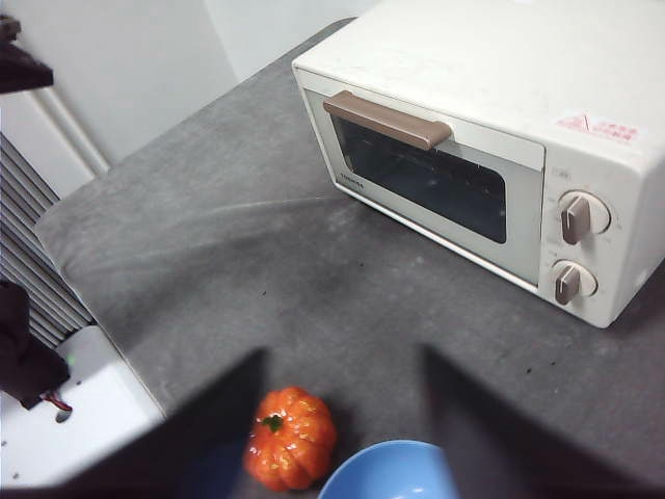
[request] Relative to the TCP, is the pumpkin at <291, 440> off to the right? Return a boolean.
[reply] false
[request] Relative to the TCP, is the steamer at <488, 147> off to the right? Return a boolean.
[reply] true
[request] Relative to the TCP, is the bowl at <390, 476> off to the right? Return a boolean.
[reply] true
